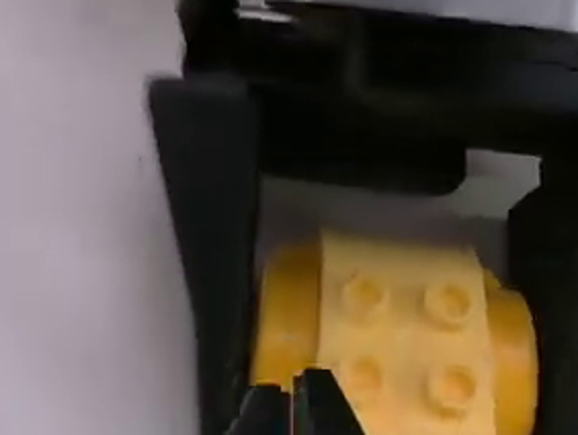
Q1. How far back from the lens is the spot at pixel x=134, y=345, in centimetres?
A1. The spot at pixel x=134, y=345 sits about 19.0 cm away.

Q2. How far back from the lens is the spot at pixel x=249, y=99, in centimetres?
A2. The spot at pixel x=249, y=99 sits about 14.8 cm away.

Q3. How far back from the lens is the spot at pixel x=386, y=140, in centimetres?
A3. The spot at pixel x=386, y=140 sits about 19.0 cm away.

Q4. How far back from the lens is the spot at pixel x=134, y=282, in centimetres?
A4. The spot at pixel x=134, y=282 sits about 19.9 cm away.

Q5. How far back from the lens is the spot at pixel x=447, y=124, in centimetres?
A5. The spot at pixel x=447, y=124 sits about 16.3 cm away.

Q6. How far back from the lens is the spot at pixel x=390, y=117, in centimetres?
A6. The spot at pixel x=390, y=117 sits about 16.9 cm away.

